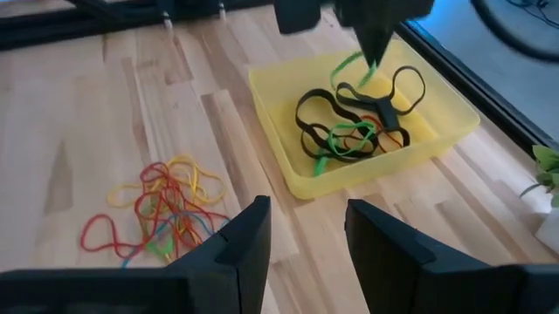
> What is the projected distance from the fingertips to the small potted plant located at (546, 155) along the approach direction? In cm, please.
17.9 centimeters.
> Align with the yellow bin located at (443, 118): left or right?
Right.
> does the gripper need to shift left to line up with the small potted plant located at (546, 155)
No.
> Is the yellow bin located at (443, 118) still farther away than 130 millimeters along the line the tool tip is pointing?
Yes.
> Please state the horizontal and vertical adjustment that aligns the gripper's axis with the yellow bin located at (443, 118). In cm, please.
Right: 21.8 centimeters and down: 3.3 centimeters.
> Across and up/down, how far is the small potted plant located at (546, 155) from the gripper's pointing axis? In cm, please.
Right: 26.2 centimeters and down: 4.5 centimeters.
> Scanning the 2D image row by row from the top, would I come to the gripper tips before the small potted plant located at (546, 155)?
No.
